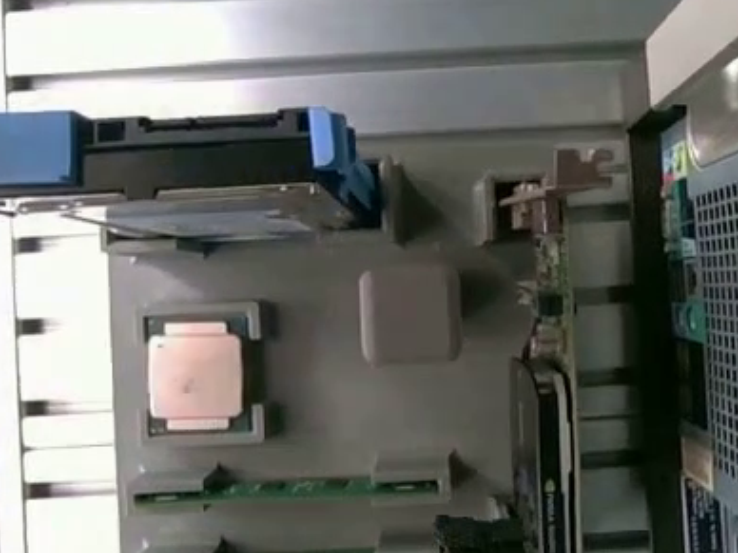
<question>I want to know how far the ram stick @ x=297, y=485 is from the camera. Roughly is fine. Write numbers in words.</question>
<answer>Fourteen inches.</answer>
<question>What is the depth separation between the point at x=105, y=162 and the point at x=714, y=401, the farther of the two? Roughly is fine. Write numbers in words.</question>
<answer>Three inches.</answer>
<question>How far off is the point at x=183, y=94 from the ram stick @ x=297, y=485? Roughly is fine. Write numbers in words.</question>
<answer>Eight inches.</answer>
